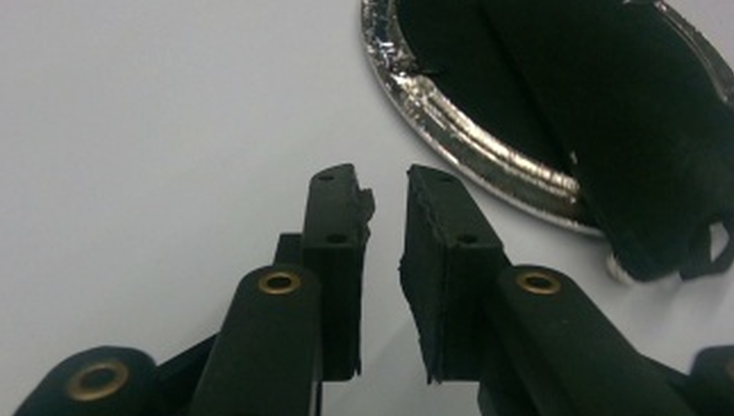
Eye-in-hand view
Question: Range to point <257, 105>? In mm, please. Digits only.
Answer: 185

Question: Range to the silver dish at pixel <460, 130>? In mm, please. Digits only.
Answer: 170

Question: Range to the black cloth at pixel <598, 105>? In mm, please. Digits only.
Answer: 170

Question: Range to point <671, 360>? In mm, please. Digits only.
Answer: 132

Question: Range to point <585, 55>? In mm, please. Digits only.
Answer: 187

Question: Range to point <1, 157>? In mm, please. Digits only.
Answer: 170

